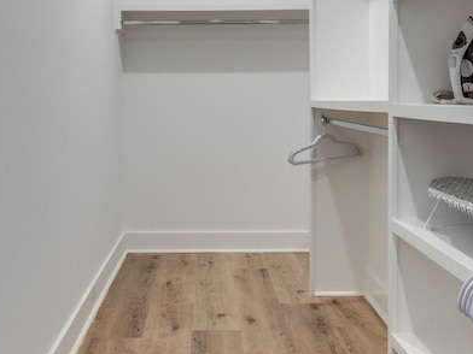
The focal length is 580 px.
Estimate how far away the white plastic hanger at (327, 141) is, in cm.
302.1
